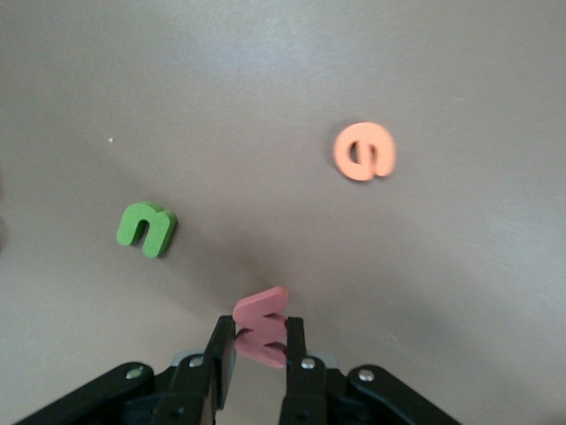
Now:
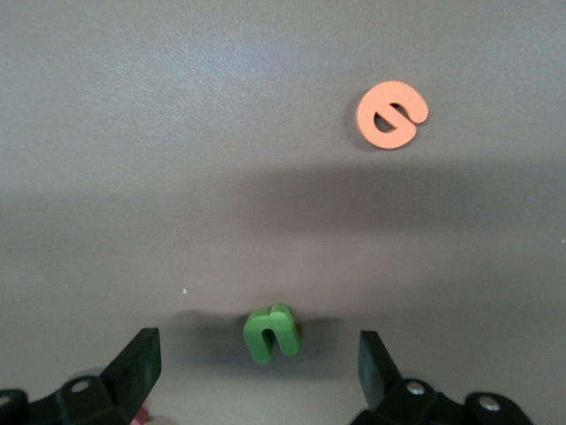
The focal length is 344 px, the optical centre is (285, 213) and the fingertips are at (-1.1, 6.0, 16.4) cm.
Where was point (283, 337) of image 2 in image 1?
[153, 236]
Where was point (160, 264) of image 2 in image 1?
[111, 103]
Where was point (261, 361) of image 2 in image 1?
[120, 241]
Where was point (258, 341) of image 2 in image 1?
[132, 224]
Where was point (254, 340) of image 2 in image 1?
[129, 221]
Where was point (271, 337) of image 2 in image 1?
[144, 229]
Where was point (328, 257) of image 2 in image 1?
[237, 210]
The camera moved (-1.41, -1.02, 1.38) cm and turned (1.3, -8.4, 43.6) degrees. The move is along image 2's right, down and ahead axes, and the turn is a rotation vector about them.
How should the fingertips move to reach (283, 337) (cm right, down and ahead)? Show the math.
Match in image 1: (153, 236)
Lens distortion: small
With the camera's turn undone = (153, 236) rotated by (-1.3, 8.4, -43.6) degrees = (256, 306)
Disparity in y = 306 - 337 = -31 px
Pixels from centre = 306 - 213 = 93 px
Depth = (focal length * move down - pixels from centre * move ahead) / disparity = (344 * (-1.02) - 93 * 1.38) / (-31) = (-350.88 - 128.34) / (-31) = -479.22 / (-31) = 15.5 cm
Right of the camera = (x - centre x) * depth / focal length = (283 - 285) * 15.5 / 344 = -0.1 cm
Down from the camera = (y - centre y) * depth / focal length = (337 - 213) * 15.5 / 344 = 5.6 cm
From the fingertips = (right, down, depth) - fingertips = (-0.1, 5.6, 15.5) - (-1.1, 6.0, 16.4) = (1.0, -0.4, -0.9) cm
Between the fingers? yes
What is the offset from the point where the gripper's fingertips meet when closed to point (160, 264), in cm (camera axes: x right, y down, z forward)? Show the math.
Match in image 1: (111, 103)
Lens distortion: small
With the camera's turn undone = (111, 103) rotated by (-1.3, 8.4, -43.6) degrees = (144, 240)
Disparity in y = 240 - 264 = -24 px
Pixels from centre = 240 - 213 = 27 px
Depth = (focal length * move down - pixels from centre * move ahead) / disparity = (344 * (-1.02) - 27 * 1.38) / (-24) = (-350.88 - 37.26) / (-24) = -388.14 / (-24) = 16.2 cm
Right of the camera = (x - centre x) * depth / focal length = (160 - 285) * 16.2 / 344 = -5.9 cm
Down from the camera = (y - centre y) * depth / focal length = (264 - 213) * 16.2 / 344 = 2.4 cm
From the fingertips = (right, down, depth) - fingertips = (-5.9, 2.4, 16.2) - (-1.1, 6.0, 16.4) = (-4.8, -3.6, -0.2) cm
Between the fingers? no
